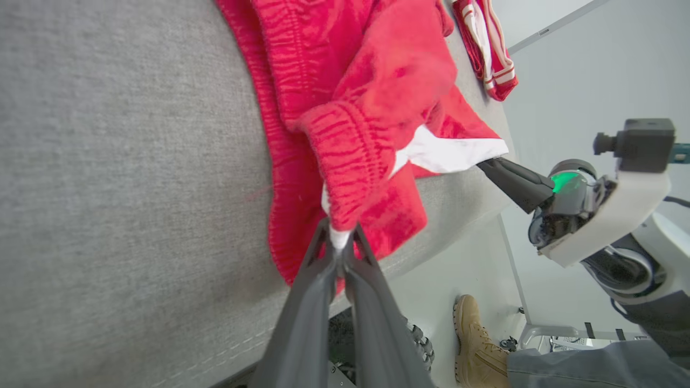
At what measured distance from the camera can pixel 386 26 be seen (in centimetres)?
13.1

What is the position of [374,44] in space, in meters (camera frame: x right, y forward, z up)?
(0.014, 0.121, 0.075)

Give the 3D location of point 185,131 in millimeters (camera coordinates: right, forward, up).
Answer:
(-66, 107, 31)

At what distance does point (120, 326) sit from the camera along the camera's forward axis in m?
0.087

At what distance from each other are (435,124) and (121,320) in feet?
0.709

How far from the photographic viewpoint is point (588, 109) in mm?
924

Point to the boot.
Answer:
(474,345)

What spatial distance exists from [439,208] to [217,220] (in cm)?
21.0

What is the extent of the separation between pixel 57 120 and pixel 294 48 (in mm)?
94

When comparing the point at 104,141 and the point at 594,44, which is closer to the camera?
the point at 104,141

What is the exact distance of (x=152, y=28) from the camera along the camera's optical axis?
0.102m

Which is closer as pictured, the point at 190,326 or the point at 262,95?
the point at 190,326

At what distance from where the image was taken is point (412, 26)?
14.1 cm

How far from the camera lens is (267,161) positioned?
0.437 feet

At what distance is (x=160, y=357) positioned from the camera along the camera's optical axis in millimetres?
95

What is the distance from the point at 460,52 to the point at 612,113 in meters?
0.953

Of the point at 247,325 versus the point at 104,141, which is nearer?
the point at 104,141

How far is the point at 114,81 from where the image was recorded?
91mm
